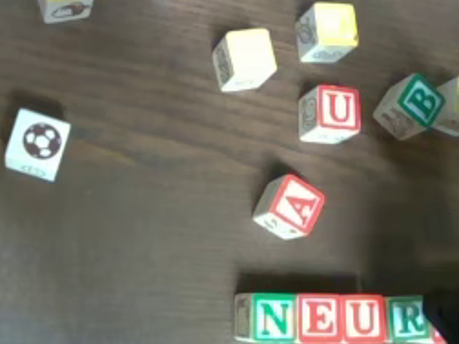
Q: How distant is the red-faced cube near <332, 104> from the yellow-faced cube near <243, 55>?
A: around 2.7 inches
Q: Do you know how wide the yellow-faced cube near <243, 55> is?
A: around 1.6 inches
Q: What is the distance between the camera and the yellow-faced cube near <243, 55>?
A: around 14.9 inches
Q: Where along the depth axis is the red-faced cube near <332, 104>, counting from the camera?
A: around 15.3 inches
